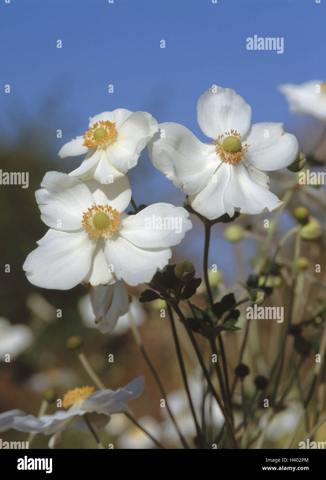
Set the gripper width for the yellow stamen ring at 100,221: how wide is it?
approximately 2 cm
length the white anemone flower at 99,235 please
approximately 7 cm
